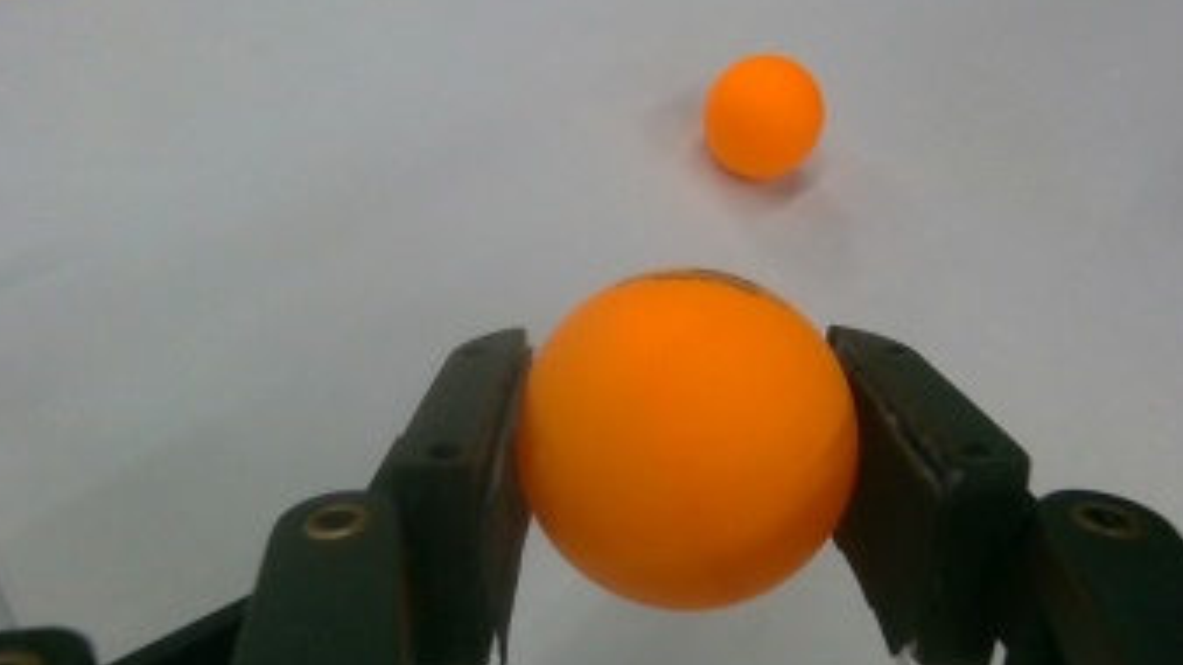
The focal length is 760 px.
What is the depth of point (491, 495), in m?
0.075
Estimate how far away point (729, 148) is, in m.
0.251
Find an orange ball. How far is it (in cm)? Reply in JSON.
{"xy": [687, 439], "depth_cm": 7.0}
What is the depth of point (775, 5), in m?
0.328
